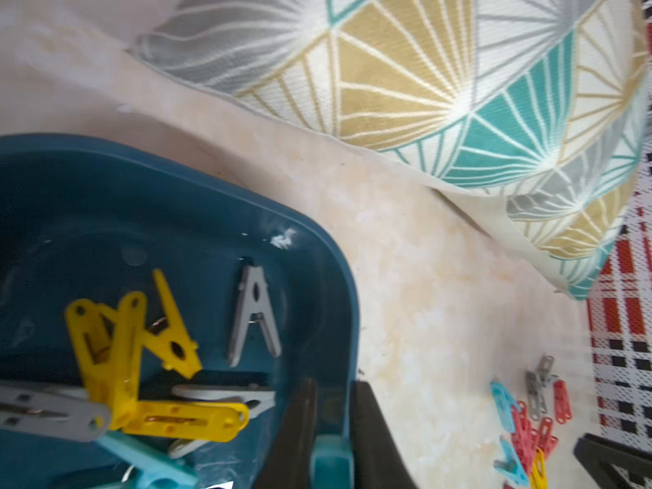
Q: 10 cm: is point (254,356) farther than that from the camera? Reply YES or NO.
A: YES
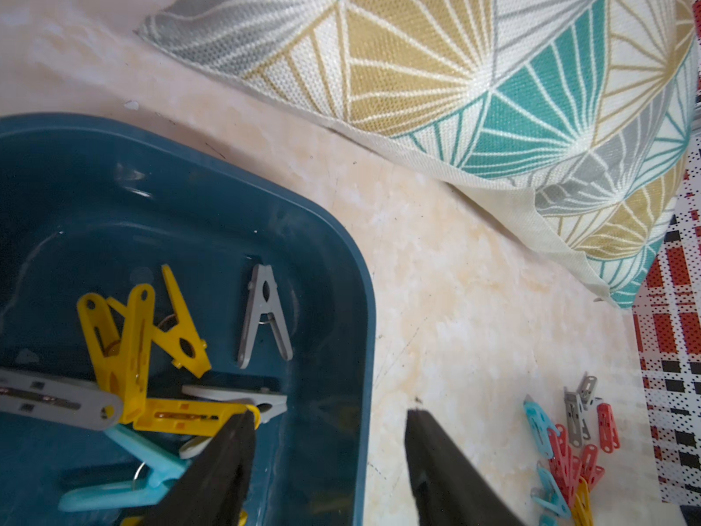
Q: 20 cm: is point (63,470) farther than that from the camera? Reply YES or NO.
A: NO
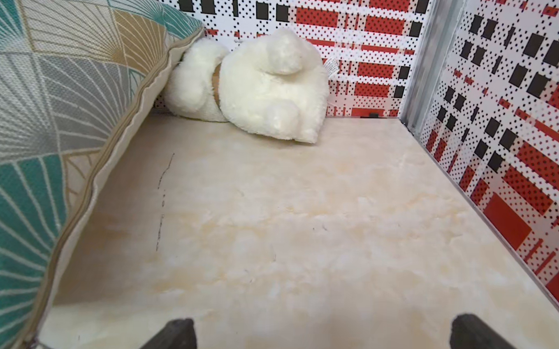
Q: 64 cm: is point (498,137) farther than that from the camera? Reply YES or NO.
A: NO
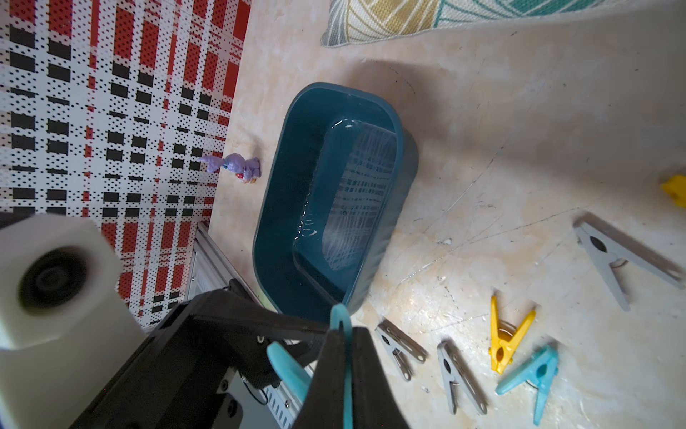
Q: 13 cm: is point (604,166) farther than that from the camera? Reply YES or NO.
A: YES
